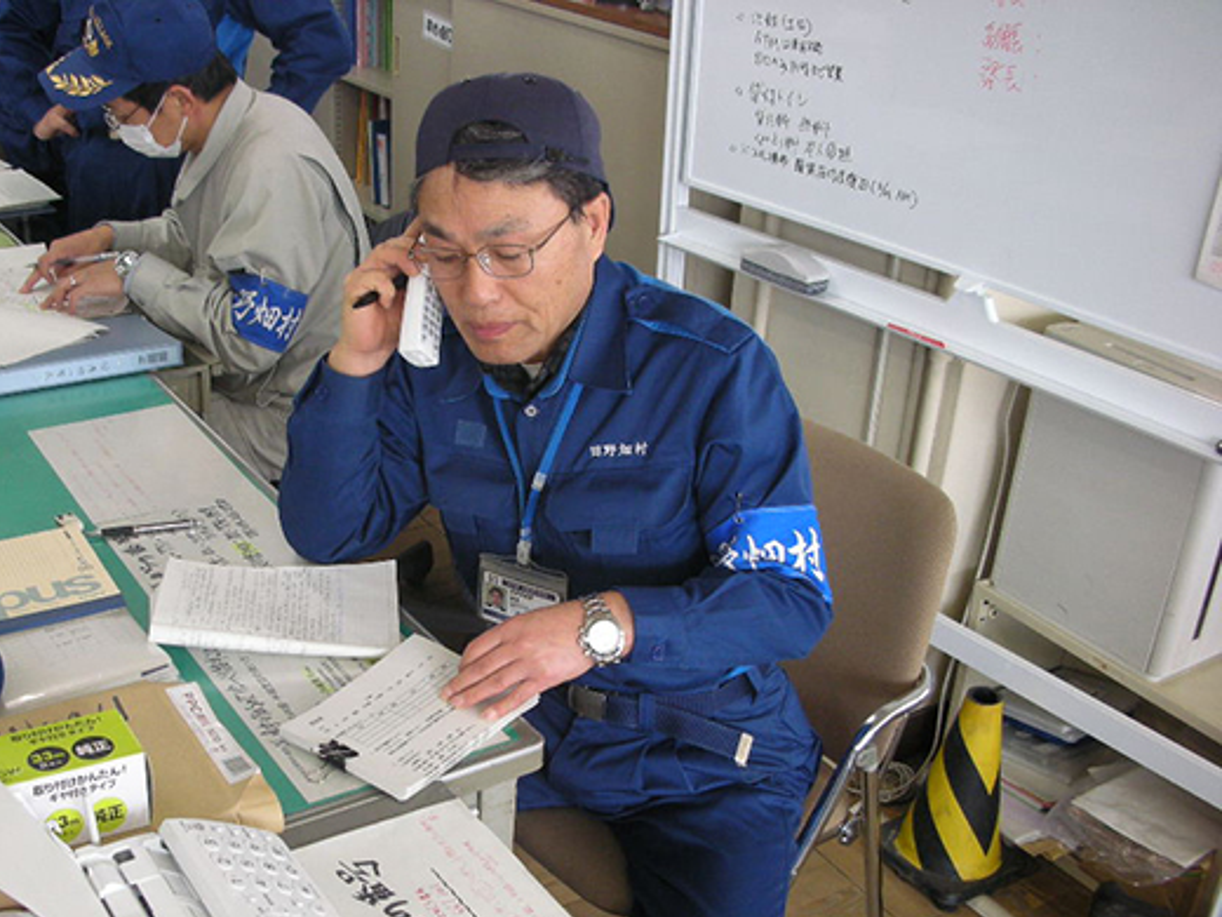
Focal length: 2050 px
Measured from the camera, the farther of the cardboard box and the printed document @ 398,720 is the printed document.
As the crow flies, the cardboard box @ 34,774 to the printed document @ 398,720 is 46 cm.
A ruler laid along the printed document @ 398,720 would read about 28 cm.
